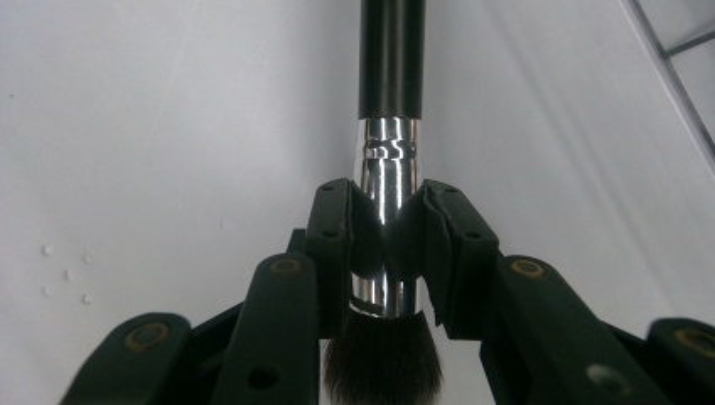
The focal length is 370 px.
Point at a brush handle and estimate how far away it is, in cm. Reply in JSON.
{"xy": [393, 17], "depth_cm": 7.7}
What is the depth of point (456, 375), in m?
0.134
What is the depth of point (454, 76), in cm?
13.0
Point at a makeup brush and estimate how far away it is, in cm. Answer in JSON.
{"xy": [383, 370], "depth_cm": 8.4}
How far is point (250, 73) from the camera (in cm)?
12.8
